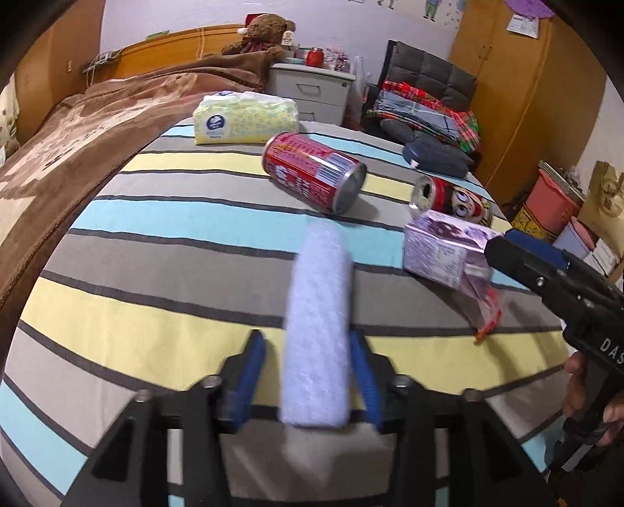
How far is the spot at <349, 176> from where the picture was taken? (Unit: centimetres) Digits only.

16.6

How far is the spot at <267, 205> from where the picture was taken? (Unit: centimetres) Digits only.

19.1

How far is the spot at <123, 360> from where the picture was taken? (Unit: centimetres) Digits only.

9.5

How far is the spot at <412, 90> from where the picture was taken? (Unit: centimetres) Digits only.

76.0

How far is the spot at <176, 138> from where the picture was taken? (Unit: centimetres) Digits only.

25.7

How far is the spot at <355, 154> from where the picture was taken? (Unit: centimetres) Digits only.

29.4

